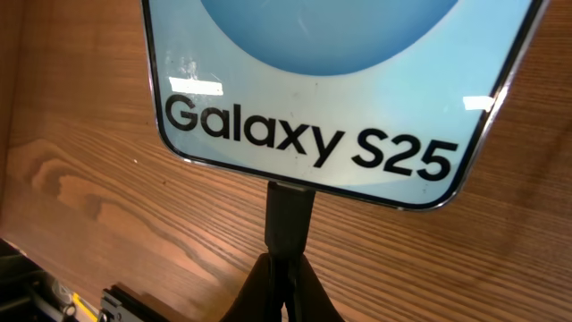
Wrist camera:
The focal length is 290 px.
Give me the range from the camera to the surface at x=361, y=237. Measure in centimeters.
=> 28.6 cm from the camera.
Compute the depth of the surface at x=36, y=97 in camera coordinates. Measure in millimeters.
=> I'd say 560 mm.
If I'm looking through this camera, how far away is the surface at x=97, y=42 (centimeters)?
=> It's roughly 47.9 cm from the lens.
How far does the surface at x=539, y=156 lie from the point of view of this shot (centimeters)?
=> Estimated at 22.7 cm.
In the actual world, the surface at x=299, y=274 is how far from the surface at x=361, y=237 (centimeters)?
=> Close to 22.8 cm.
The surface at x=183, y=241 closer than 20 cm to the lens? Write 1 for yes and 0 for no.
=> 0
